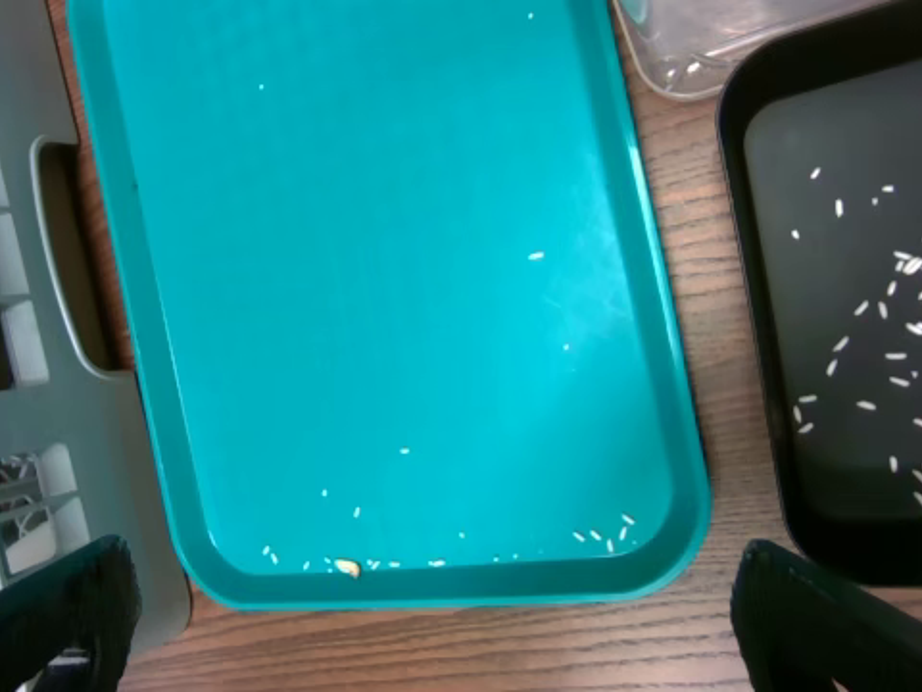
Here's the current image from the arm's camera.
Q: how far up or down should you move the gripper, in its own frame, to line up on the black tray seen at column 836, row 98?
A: 5.8 centimetres up
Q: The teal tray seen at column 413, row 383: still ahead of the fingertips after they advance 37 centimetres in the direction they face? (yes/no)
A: No
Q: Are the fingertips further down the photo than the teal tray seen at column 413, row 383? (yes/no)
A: Yes
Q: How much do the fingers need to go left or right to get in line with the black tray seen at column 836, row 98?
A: 15.0 centimetres right
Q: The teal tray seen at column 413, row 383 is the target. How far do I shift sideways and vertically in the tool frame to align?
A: 1.1 centimetres left / 7.7 centimetres down
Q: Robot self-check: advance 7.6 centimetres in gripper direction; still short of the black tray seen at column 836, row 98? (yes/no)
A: Yes
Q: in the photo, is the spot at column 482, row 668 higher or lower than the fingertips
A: Lower
